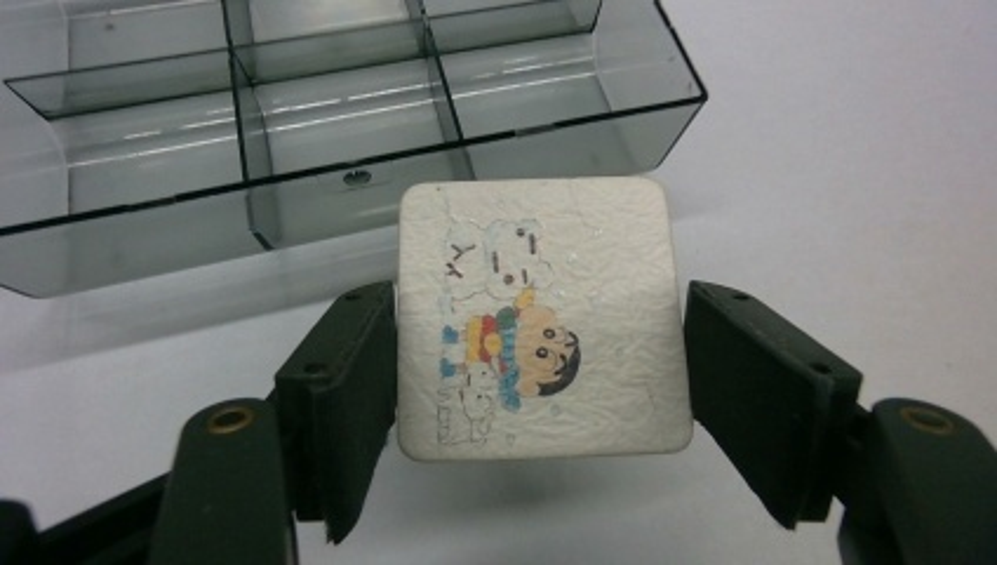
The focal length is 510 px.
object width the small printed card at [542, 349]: 51 mm
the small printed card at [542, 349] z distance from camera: 91 mm
